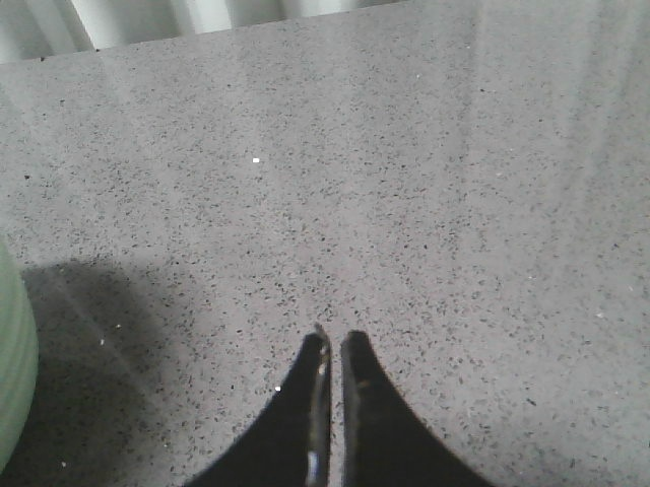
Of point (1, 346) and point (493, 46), point (1, 346) is higher.
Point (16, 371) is 0.058 meters above the counter.
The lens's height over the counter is 0.224 meters.
